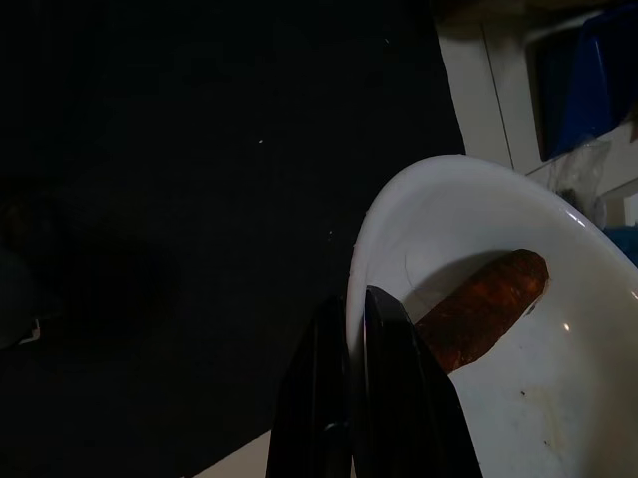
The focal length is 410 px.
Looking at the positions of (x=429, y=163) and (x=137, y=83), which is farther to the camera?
(x=137, y=83)

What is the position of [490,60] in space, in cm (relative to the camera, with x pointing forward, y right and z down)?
(79.5, 34.2, -35.7)

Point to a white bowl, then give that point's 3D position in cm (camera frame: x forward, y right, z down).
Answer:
(519, 400), at (15.3, 7.6, 6.1)

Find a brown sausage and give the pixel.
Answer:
(484, 304)

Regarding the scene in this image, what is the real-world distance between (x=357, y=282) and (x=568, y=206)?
0.376 ft

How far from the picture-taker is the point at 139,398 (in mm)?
558

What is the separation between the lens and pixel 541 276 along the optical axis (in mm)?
154

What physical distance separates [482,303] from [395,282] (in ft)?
0.098

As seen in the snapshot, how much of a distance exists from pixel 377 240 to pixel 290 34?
22.75 inches

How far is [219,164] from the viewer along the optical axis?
1.885 feet

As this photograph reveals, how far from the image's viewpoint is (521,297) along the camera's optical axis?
0.144 metres

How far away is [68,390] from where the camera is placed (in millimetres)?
523

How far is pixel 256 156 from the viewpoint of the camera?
59.5 centimetres

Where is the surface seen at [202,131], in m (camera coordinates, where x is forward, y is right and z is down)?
(0.561, -0.163, -0.151)

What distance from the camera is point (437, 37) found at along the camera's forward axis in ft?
2.394

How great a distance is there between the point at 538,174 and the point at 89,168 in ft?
2.843

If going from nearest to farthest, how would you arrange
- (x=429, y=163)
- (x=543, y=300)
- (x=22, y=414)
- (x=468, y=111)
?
(x=429, y=163) → (x=543, y=300) → (x=22, y=414) → (x=468, y=111)

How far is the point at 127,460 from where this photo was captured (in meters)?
0.559

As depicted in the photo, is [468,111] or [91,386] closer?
[91,386]
